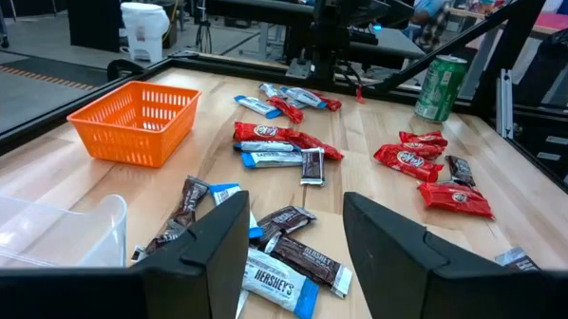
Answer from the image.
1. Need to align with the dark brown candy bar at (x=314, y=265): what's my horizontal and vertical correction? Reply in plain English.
In the plane normal to the approach direction, the tool must move to align with the dark brown candy bar at (x=314, y=265) by 2.8 centimeters right and 12.6 centimeters down.
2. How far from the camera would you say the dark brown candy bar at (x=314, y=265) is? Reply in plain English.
The dark brown candy bar at (x=314, y=265) appears at a camera distance of 26.3 centimeters.
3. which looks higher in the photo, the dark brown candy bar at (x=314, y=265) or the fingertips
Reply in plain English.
The fingertips are higher in the photo.
